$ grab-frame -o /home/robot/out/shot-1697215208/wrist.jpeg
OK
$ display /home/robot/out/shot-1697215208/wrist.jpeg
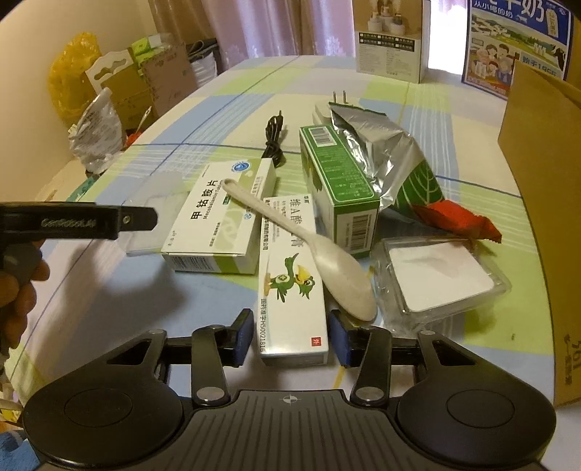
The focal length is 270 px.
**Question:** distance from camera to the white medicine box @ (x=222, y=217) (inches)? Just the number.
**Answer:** 8

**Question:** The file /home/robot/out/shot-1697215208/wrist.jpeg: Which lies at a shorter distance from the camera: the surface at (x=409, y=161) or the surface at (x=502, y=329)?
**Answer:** surface at (x=502, y=329)

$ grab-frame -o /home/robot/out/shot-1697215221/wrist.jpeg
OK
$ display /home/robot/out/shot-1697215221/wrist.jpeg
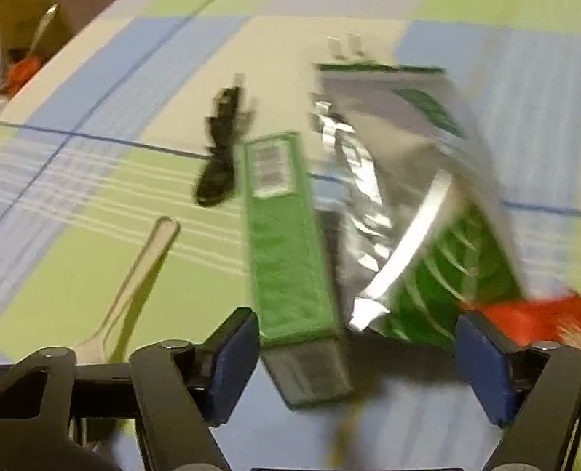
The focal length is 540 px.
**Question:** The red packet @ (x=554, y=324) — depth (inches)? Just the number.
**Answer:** 7

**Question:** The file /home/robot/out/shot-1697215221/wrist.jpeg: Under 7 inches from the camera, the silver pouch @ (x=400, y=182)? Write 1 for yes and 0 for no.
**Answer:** 0

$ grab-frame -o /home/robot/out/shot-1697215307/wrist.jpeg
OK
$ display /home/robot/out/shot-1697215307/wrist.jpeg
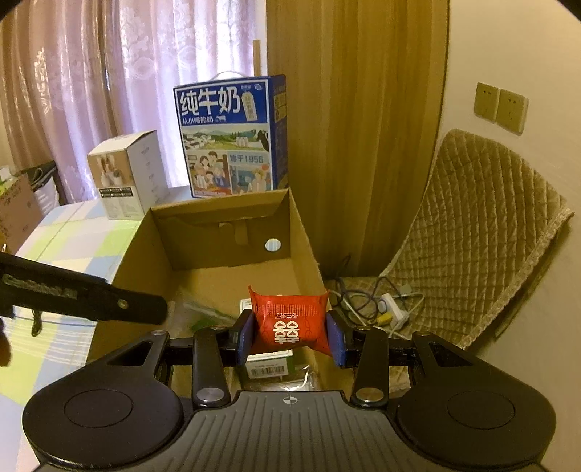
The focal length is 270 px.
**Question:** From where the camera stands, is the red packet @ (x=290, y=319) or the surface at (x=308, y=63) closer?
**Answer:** red packet @ (x=290, y=319)

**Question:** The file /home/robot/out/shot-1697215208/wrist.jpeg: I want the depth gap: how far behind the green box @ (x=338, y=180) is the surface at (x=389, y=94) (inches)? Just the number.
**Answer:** 8

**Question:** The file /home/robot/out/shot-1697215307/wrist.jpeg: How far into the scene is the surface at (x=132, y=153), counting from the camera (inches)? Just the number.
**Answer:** 19

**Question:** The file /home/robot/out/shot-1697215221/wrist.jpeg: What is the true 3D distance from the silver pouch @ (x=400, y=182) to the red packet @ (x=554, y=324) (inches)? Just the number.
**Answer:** 4

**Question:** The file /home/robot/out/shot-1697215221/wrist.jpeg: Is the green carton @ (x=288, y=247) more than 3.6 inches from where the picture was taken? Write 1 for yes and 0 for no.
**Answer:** 1

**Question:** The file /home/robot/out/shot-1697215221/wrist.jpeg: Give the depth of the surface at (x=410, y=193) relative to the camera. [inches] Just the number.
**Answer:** 9

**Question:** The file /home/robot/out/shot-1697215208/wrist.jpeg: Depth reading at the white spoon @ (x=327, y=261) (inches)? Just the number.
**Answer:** 6

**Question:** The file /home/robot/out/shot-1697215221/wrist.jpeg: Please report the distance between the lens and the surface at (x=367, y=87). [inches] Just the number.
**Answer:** 11

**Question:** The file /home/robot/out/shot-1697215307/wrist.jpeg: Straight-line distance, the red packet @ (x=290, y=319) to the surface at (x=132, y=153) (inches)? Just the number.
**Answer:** 21

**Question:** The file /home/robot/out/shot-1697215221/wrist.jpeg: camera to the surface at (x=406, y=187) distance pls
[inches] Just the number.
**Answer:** 9

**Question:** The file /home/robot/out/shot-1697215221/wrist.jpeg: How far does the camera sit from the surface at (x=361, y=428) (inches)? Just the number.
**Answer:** 8

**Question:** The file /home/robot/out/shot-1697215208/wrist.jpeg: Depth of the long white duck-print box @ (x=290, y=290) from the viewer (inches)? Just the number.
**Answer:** 6

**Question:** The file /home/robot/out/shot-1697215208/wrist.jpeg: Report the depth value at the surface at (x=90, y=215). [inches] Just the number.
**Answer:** 5

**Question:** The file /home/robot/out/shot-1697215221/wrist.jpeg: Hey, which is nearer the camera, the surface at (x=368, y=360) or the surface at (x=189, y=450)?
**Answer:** surface at (x=189, y=450)

